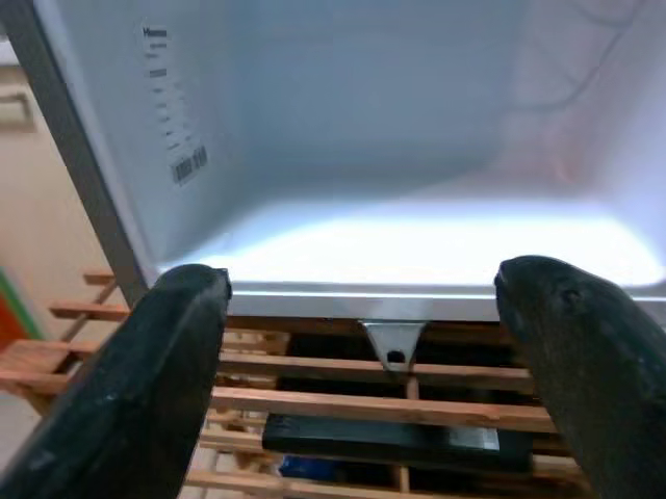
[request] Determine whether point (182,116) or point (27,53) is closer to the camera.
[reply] point (27,53)
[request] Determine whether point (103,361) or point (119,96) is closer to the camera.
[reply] point (103,361)
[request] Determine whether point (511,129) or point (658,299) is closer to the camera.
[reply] point (658,299)
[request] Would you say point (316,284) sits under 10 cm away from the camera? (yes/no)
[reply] no
